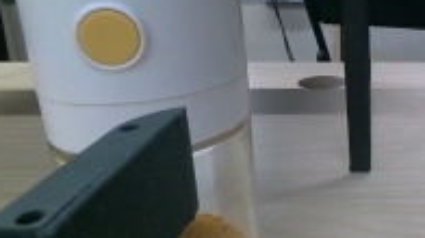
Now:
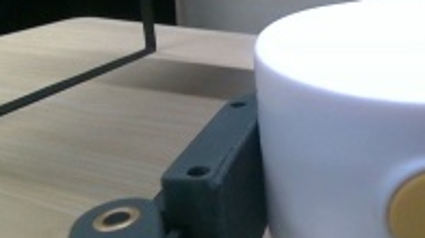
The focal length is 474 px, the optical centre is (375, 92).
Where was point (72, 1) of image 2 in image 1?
out of view
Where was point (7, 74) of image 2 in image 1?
out of view
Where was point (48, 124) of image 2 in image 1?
out of view
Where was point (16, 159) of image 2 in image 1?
out of view
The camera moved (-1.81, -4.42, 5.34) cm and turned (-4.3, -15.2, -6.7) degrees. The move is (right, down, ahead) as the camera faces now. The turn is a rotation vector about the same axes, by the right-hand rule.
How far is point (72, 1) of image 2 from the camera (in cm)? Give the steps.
In image 1: out of view, so can't triangulate
Estimated depth: about 148.6 cm
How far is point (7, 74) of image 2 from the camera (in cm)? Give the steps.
In image 1: out of view, so can't triangulate
Estimated depth: about 44.7 cm
